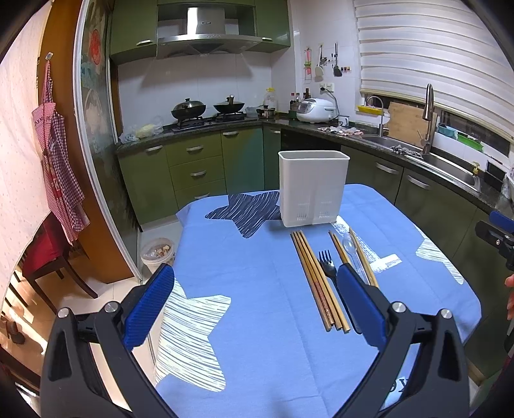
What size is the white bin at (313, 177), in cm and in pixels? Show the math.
Physical span ≈ 16.5 cm
Opposite edges: (314, 150), (316, 223)
Span in the image = √((316 - 314)² + (223 - 150)²) = 73 px
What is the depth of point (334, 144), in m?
1.04
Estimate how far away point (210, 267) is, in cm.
34.6
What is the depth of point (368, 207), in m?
0.49
